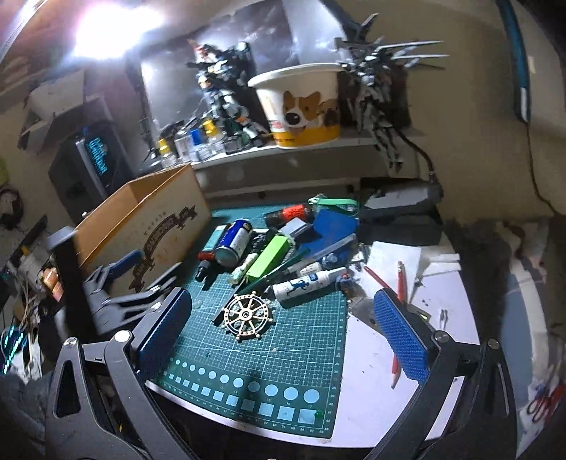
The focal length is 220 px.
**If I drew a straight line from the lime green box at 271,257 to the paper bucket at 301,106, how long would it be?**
About 25.1 centimetres.

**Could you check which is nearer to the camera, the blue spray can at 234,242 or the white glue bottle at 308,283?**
The white glue bottle is nearer.

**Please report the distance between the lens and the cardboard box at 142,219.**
Depth: 31.7 centimetres.

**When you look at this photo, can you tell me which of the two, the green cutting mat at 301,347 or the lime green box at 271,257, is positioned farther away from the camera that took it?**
The lime green box is further.

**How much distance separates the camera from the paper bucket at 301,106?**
31.8 centimetres from the camera.

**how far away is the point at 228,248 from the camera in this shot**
I'd say 34.6 centimetres.

